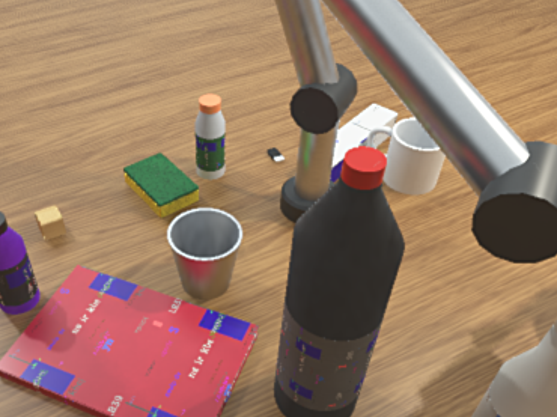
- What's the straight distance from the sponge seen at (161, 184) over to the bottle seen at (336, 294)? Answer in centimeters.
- approx 44.1 centimetres
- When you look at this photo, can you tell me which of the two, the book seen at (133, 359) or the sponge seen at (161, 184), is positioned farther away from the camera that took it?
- The more distant is the sponge.
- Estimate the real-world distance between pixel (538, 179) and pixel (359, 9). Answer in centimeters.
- Roughly 20.9 centimetres.
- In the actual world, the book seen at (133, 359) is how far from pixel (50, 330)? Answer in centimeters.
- That's roughly 10.6 centimetres.
